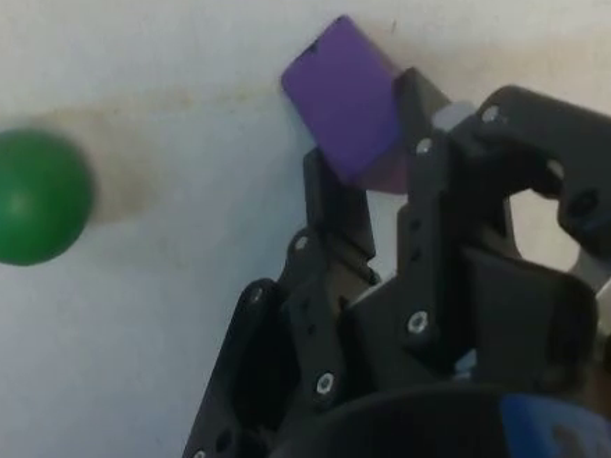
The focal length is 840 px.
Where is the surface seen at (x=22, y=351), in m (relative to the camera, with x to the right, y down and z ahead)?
(-0.112, 0.049, 0.331)

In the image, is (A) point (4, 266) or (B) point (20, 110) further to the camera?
(A) point (4, 266)

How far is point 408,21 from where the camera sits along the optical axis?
25.6 cm

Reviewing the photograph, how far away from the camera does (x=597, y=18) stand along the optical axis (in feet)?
0.84

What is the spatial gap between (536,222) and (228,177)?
0.345 feet

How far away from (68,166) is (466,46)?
0.13m

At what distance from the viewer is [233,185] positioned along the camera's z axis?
0.29 metres

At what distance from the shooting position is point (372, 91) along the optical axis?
248 millimetres

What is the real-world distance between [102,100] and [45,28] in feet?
0.09

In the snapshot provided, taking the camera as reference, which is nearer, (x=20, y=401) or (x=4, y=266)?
(x=4, y=266)

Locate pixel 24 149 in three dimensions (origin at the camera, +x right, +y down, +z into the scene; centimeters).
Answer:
(-8.6, -2.4, 25.7)

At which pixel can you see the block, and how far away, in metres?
(348, 103), 0.252 metres

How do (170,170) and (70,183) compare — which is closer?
(70,183)

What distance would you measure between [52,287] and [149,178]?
0.06 meters

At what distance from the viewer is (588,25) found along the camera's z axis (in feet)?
0.84

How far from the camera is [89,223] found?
29.8 cm

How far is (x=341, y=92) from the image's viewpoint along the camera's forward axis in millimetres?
255

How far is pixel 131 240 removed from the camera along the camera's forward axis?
0.987 feet
